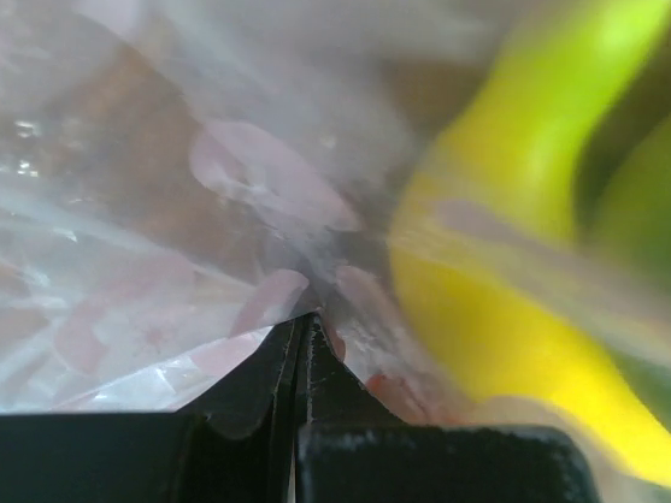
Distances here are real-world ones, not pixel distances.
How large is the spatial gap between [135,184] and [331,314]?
0.063 m

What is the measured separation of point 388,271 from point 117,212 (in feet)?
0.241

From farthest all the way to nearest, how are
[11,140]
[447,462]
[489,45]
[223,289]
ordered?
[223,289], [11,140], [489,45], [447,462]

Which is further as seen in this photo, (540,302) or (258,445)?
(540,302)

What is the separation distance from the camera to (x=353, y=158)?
0.106 m

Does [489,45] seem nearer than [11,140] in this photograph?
Yes

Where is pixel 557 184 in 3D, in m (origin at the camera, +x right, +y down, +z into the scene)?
(0.047, -0.014, 0.100)

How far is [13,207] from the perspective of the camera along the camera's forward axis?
0.120m

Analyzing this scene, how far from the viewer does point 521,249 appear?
11.2 centimetres

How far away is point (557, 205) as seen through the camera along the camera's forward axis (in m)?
0.103

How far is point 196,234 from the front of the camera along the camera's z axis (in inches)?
4.83

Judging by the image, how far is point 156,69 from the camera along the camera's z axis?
9.5 cm

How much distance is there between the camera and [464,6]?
83 mm

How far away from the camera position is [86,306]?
0.447 feet

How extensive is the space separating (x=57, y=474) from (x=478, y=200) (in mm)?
93

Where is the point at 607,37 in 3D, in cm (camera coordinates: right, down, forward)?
(4.7, -3.7, 8.0)

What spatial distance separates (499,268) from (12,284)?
0.434ft

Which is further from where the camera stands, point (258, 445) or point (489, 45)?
point (489, 45)

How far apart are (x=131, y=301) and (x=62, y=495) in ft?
0.373

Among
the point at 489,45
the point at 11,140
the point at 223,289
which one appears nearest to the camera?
the point at 489,45

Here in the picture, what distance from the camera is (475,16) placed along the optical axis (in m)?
0.083

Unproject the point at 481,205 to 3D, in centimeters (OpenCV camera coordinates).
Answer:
(3.3, -1.0, 10.6)

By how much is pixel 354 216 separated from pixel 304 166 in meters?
0.018
